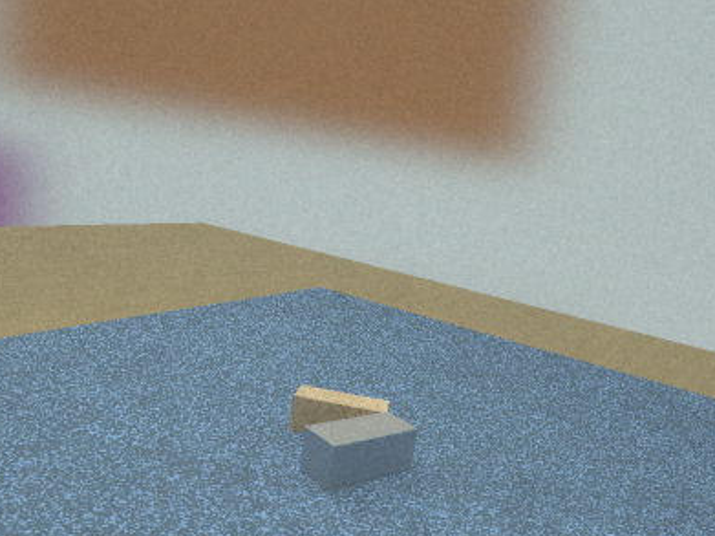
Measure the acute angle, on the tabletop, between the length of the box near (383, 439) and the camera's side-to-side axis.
39°

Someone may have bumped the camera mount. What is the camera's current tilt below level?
10°

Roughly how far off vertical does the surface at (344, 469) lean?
0°

